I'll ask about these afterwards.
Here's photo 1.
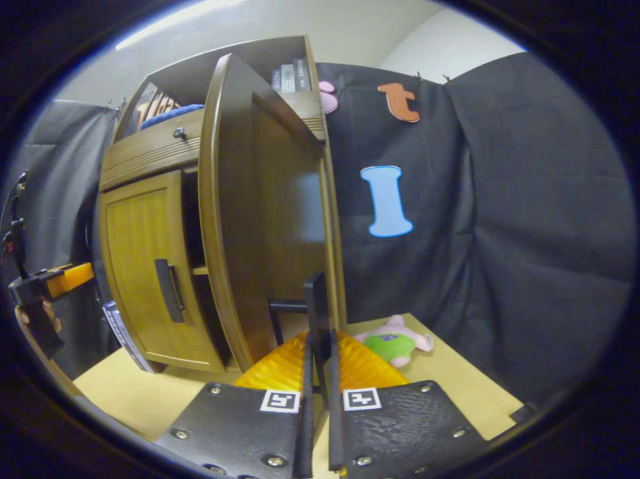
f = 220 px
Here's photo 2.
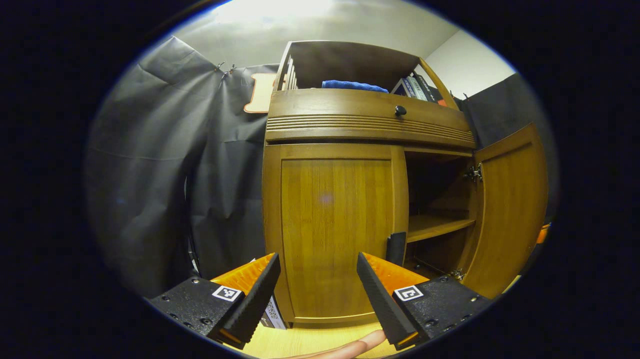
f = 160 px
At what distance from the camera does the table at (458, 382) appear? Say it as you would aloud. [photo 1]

Thirty-two centimetres

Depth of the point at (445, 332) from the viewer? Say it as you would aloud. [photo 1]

Eighty-seven centimetres

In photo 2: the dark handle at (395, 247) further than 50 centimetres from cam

No

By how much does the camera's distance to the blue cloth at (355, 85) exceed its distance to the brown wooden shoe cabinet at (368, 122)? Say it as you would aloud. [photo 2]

Four centimetres

